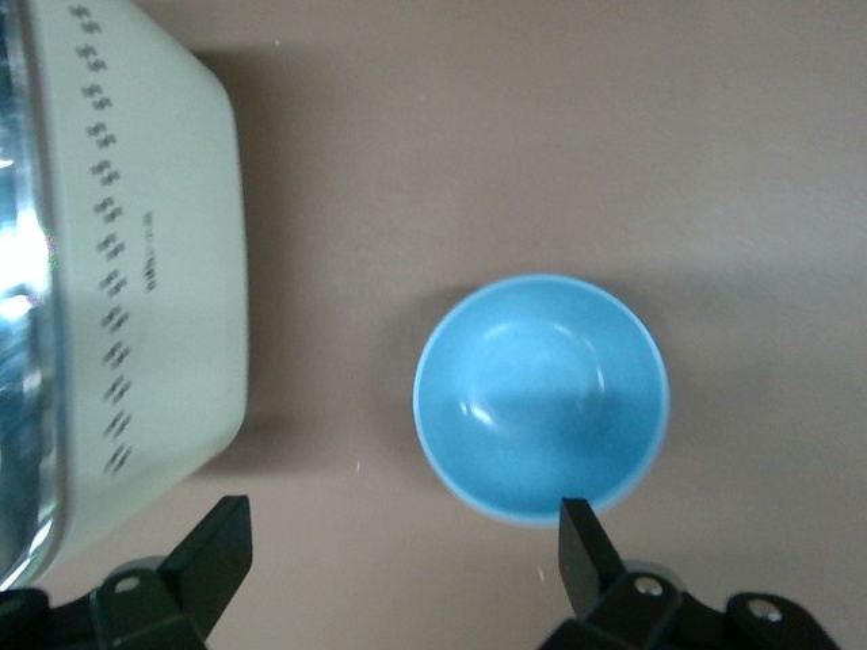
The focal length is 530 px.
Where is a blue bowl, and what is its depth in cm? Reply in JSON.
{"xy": [539, 392], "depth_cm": 31.5}
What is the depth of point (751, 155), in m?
0.314
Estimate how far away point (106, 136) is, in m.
0.186
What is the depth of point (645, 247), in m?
0.321
